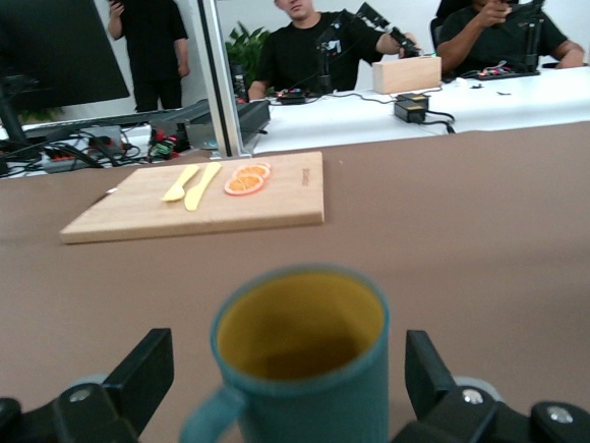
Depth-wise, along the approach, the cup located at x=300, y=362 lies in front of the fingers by 0.039 meters.
